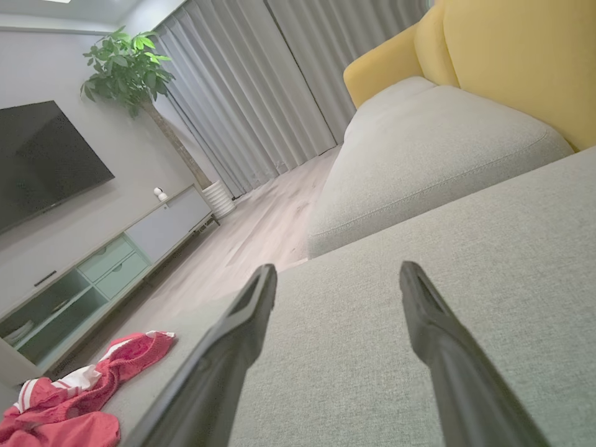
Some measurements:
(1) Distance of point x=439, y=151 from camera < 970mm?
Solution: yes
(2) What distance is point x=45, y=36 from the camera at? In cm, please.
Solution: 294cm
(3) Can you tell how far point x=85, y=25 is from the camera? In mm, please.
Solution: 3372mm
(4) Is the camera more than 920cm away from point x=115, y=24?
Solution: no
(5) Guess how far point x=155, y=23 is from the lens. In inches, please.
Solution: 144in
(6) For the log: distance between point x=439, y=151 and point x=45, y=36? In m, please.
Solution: 3.72m
